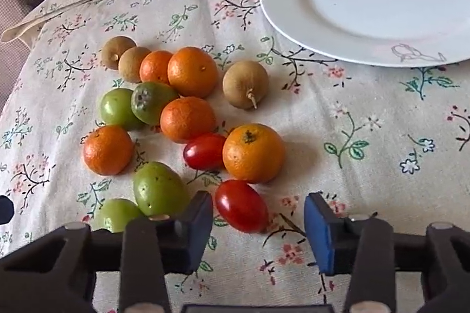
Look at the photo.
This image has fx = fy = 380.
Operator: Once the picture is rotated 180 degrees, which would have the smaller top-origin y pixel value, the red cherry tomato at x=240, y=204 or the orange at x=254, y=149?
Robot: the red cherry tomato
Operator: With image rows numbered from the top starting at zero, is the row number of the orange at x=254, y=149 smaller than that of the red cherry tomato at x=240, y=204?
Robot: yes
